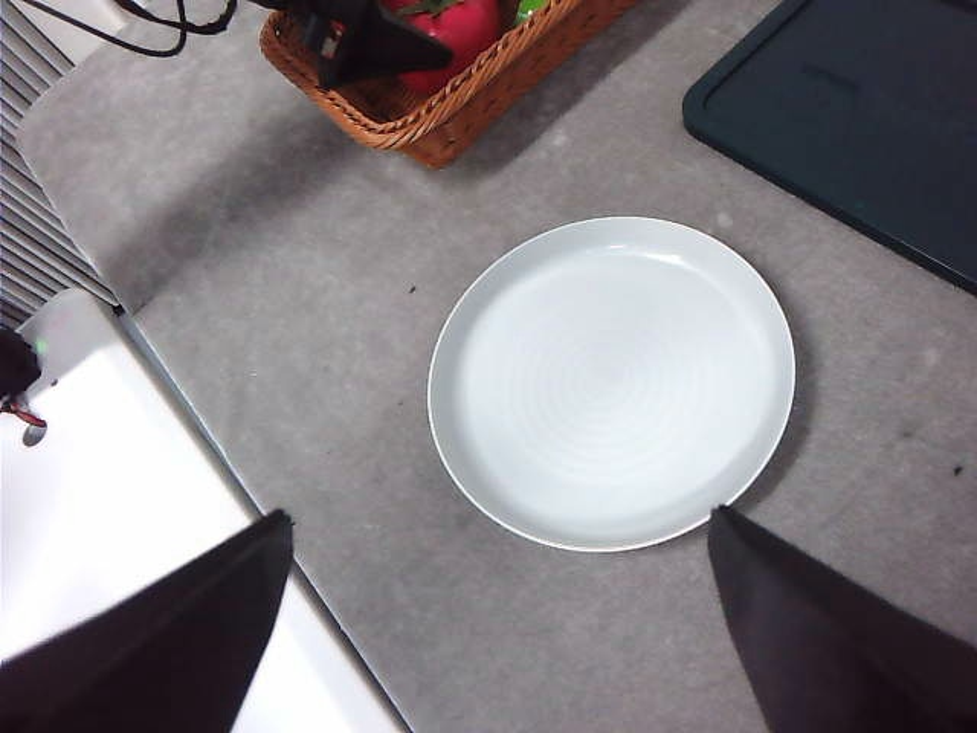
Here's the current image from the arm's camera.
Query: From the camera's view, to reach the tomato at 463,23, which way must the plate at 612,374 travel horizontally?
Result: left
Query: For the plate at 612,374, the stationary target, which direction must the brown wicker basket at 452,122 be moved horizontally in the image?
Result: right
Query: Please state whether the brown wicker basket at 452,122 is down or up from the plate at 612,374 in the image frame.
Result: up
Query: Is the 40 cm opening of the gripper wide enough for the plate at 612,374? (yes/no)
Result: yes
